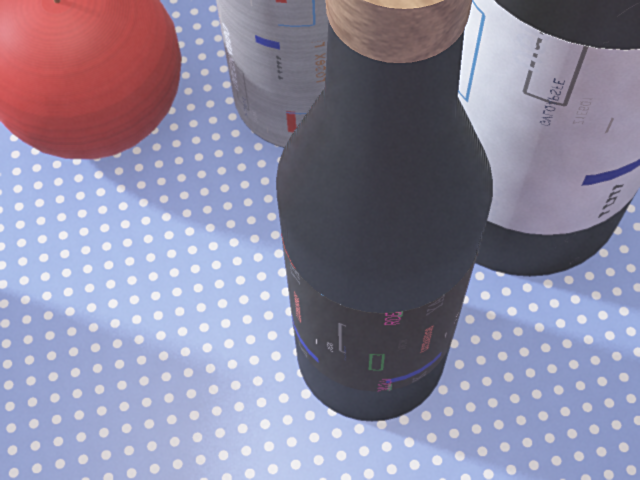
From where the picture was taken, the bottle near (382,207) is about 244 millimetres away.
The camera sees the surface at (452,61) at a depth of 210 millimetres.
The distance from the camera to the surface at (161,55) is 398 millimetres.
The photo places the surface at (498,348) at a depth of 399 millimetres.
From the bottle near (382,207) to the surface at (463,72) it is 94 millimetres.
